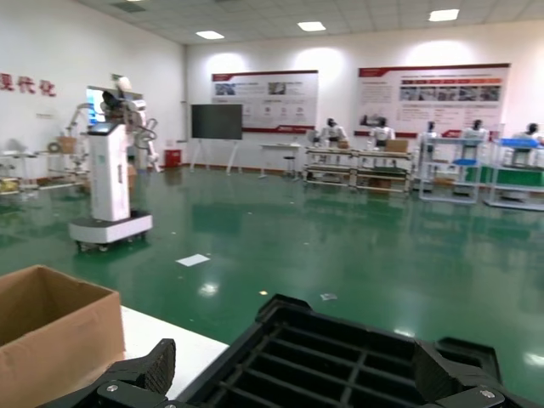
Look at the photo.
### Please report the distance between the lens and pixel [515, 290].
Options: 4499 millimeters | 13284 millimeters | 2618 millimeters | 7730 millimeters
2618 millimeters

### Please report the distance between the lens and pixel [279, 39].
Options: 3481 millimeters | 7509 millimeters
7509 millimeters

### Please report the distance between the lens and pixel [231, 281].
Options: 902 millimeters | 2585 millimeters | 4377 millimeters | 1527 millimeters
2585 millimeters

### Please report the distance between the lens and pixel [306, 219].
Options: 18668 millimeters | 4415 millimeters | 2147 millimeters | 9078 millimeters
4415 millimeters

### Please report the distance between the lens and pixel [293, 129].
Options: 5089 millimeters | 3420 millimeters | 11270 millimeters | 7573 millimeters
7573 millimeters

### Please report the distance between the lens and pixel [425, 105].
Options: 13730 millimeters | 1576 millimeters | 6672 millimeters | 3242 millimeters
6672 millimeters

